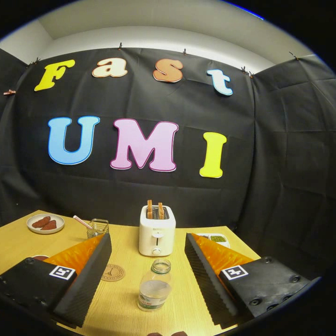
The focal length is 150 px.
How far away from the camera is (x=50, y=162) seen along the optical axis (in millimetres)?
670

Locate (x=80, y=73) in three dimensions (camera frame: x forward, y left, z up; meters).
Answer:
(0.684, 0.543, 0.732)

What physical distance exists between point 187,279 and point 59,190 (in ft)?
2.598

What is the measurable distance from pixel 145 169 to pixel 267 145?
0.775m

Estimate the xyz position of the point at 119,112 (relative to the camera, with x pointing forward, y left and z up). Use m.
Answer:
(0.737, 0.251, 0.342)

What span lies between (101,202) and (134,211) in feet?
0.609

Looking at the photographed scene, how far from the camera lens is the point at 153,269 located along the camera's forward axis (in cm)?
19.4

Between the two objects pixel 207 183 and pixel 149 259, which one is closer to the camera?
pixel 149 259

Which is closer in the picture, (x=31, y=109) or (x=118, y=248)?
(x=118, y=248)

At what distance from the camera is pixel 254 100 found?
34.98 inches

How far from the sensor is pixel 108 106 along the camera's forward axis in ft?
2.386

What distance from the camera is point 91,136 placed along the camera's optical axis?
71.0 centimetres

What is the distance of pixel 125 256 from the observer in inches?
16.70

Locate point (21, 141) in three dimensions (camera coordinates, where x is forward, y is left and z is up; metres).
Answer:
(0.625, 0.923, 0.215)

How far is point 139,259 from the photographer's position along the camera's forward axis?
423mm

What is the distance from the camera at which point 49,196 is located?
0.676 meters

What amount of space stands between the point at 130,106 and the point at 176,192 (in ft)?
1.902

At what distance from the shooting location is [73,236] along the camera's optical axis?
486mm

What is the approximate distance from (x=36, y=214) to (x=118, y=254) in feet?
1.965

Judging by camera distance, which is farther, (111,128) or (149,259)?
(111,128)

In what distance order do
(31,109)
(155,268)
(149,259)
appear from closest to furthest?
(155,268), (149,259), (31,109)

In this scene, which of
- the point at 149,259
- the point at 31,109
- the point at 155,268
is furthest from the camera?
the point at 31,109

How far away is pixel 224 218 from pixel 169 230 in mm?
561
